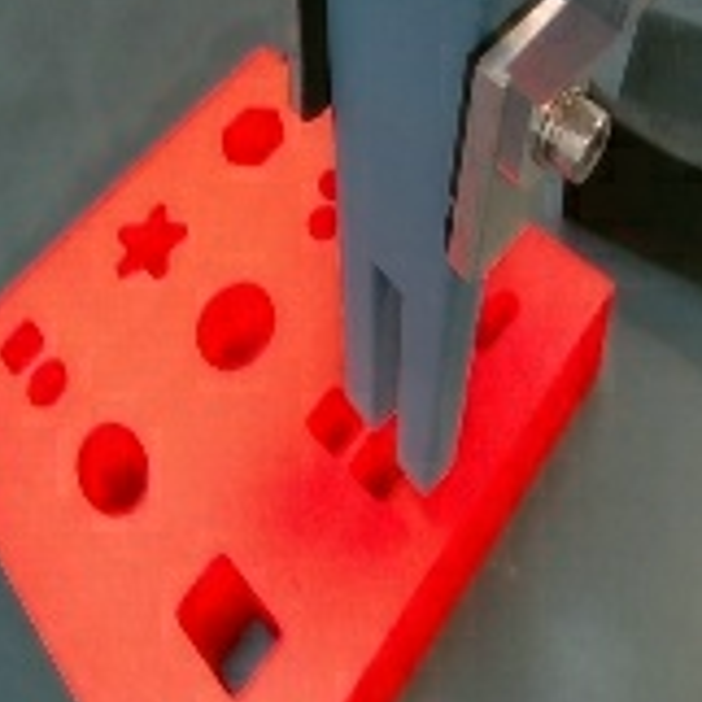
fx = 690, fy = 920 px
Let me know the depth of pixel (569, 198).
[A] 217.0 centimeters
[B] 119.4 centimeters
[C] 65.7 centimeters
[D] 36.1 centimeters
D
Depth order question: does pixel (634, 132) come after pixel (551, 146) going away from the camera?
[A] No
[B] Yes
B
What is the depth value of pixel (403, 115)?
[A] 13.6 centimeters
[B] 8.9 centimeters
A
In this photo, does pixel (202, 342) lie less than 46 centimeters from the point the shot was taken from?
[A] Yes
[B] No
A
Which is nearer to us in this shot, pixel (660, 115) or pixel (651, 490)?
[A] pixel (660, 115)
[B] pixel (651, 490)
B
